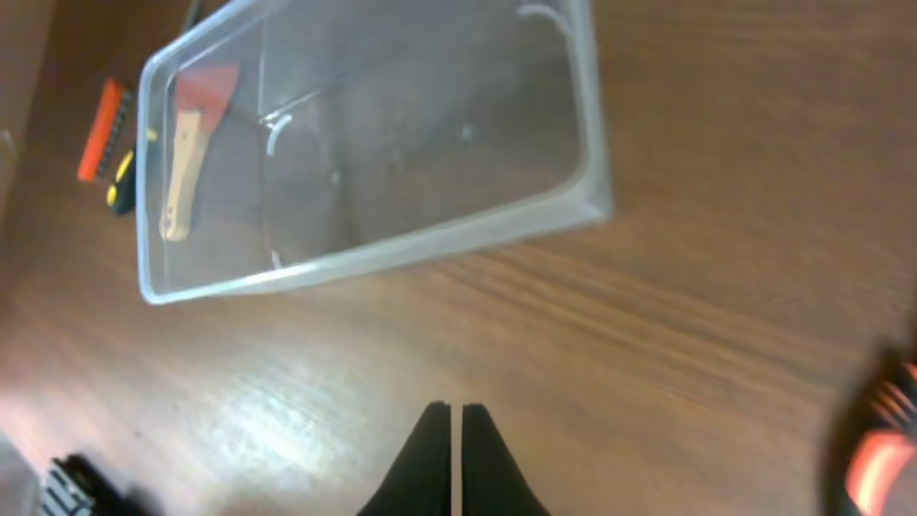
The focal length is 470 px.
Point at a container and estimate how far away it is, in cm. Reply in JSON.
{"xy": [406, 148], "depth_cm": 34.6}
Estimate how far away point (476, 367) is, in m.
0.30
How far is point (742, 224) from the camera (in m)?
0.24
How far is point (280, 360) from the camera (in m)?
0.39
